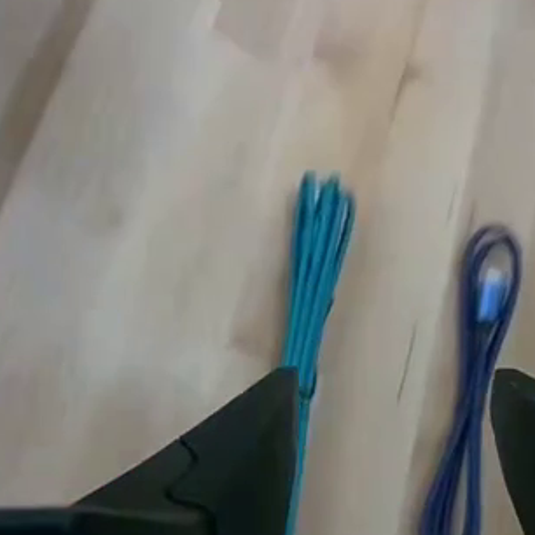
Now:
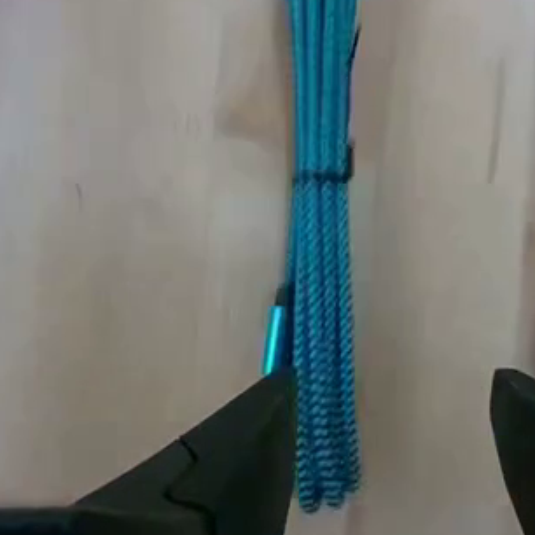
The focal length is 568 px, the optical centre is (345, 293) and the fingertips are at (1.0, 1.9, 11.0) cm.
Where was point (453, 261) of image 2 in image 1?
[366, 458]
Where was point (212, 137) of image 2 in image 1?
[227, 346]
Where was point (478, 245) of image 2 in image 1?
[383, 448]
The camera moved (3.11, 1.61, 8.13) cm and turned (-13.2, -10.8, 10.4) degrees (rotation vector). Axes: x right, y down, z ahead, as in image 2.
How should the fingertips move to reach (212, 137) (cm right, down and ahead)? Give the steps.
In image 1: (227, 346)
Lens distortion: small
Without the rotation = (227, 346) rotated by (13.2, 10.8, -10.4) degrees = (335, 226)
Disparity in x = 335 - 212 = 123 px
Pixels from centre = 335 - 345 = -10 px
Depth = (focal length * move right - pixels from centre * move ahead) / disparity = (568 * 3.11 - (-10) * 8.13) / 123 = (1766.48 - (-81.3)) / 123 = 1847.78 / 123 = 15.0 cm
Right of the camera = (x - centre x) * depth / focal length = (212 - 345) * 15.0 / 568 = -3.5 cm
Down from the camera = (y - centre y) * depth / focal length = (137 - 293) * 15.0 / 568 = -4.1 cm
From the fingertips = (right, down, depth) - fingertips = (-3.5, -4.1, 15.0) - (1.0, 1.9, 11.0) = (-4.5, -6.0, 4.0) cm
Between the fingers? no
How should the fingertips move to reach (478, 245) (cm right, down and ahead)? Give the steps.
In image 1: (383, 448)
Lens distortion: small
Without the rotation = (383, 448) rotated by (13.2, 10.8, -10.4) degrees = (506, 298)
Disparity in y = 298 - 245 = 53 px
Pixels from centre = 298 - 293 = 5 px
Depth = (focal length * move down - pixels from centre * move ahead) / disparity = (568 * 1.61 - 5 * 8.13) / 53 = (914.48 - 40.65) / 53 = 873.83 / 53 = 16.5 cm
Right of the camera = (x - centre x) * depth / focal length = (478 - 345) * 16.5 / 568 = 3.9 cm
Down from the camera = (y - centre y) * depth / focal length = (245 - 293) * 16.5 / 568 = -1.4 cm
From the fingertips = (right, down, depth) - fingertips = (3.9, -1.4, 16.5) - (1.0, 1.9, 11.0) = (2.9, -3.3, 5.5) cm
Between the fingers? no
